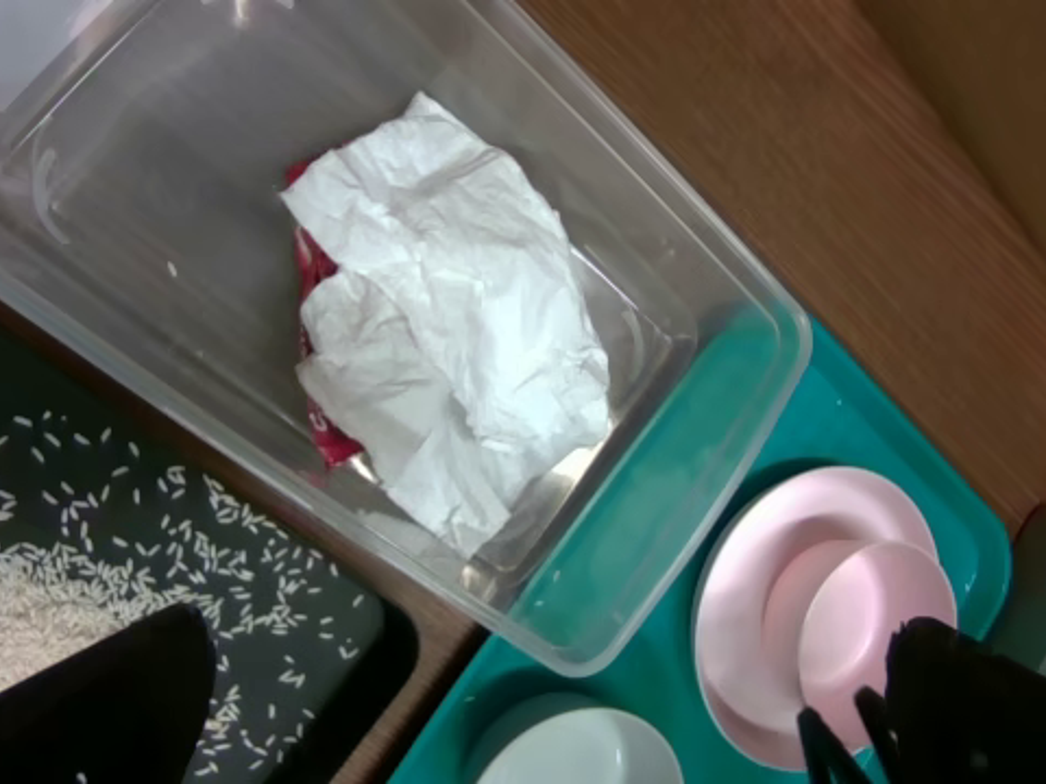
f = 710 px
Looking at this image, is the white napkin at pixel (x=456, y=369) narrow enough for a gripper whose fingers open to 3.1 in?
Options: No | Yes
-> No
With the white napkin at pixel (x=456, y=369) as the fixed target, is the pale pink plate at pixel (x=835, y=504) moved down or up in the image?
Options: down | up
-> up
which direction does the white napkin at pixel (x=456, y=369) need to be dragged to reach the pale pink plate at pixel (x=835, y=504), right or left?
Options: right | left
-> right
